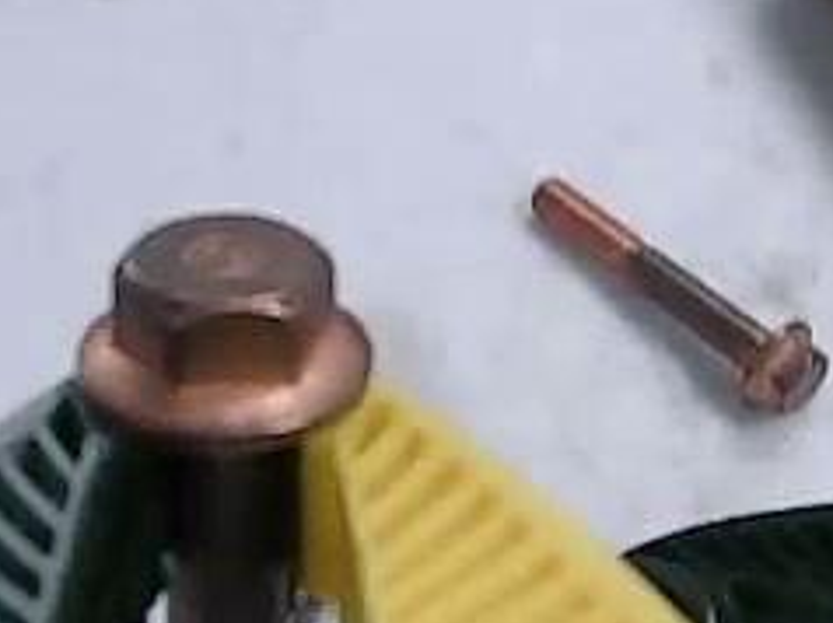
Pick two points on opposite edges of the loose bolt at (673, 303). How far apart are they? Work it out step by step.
Physical span ≈ 7.2 cm
Opposite edges: (535, 220), (817, 390)
Span in the image = √((817 − 535)² + (390 − 220)²) = 329 px
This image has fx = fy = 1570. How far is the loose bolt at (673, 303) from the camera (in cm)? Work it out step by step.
Distance = focal length × physical span ÷ span in the image = 1570 × 7.2 ÷ 329 = 34.4 cm
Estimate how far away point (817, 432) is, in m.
0.317
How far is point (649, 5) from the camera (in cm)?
40.1
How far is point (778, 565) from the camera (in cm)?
17.4
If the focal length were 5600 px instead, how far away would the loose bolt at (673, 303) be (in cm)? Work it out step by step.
Distance = focal length × physical span ÷ span in the image = 5600 × 7.2 ÷ 329 = 122.6 cm
